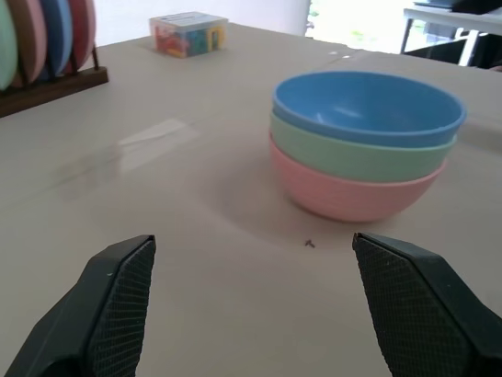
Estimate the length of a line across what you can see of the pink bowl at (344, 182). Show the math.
Real size ≈ 9.9 cm
Endpoints: (277, 172), (421, 195)
Size in the image = √((421 − 277)² + (195 − 172)²) = 146 px
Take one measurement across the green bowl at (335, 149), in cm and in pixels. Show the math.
Real size ≈ 10.8 cm
Endpoints: (274, 141), (440, 163)
Size in the image = √((440 − 274)² + (163 − 141)²) = 167 px
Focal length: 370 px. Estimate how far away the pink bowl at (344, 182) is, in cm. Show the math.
Depth = focal length × real size / size in the image = 370 × 9.9 / 146 = 25.1 cm
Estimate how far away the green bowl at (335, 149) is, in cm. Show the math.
Depth = focal length × real size / size in the image = 370 × 10.8 / 167 = 23.9 cm
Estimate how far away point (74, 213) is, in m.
0.30
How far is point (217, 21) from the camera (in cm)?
68.7
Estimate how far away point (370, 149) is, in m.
0.22
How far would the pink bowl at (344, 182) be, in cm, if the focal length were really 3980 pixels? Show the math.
Depth = focal length × real size / size in the image = 3980 × 9.9 / 146 = 269.9 cm
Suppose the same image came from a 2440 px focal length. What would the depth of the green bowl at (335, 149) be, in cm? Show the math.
Depth = focal length × real size / size in the image = 2440 × 10.8 / 167 = 157.8 cm
